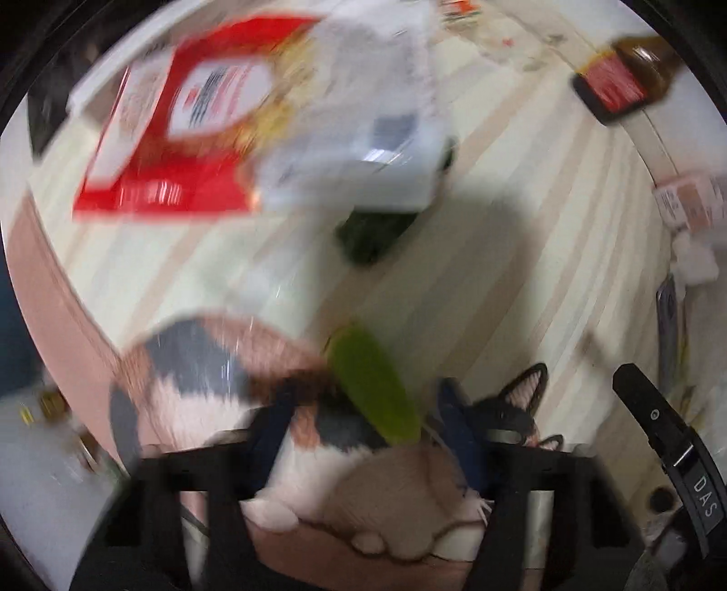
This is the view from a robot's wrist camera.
Query: For pixel (553,322) and pixel (183,478), whose distance to the camera is larger?
Result: Pixel (553,322)
Query: Pixel (580,378) — depth?
Result: 6.1 inches
Query: Estimate how far from the lens pixel (565,306) is.
Result: 6.0 inches
Query: How far is pixel (584,418) located from pixel (196,105)?
Result: 13.5 inches
Query: How far is pixel (196,105) from me, looking through this camera?
Result: 4.2 inches
Query: Say the depth of pixel (573,347).
Result: 6.1 inches
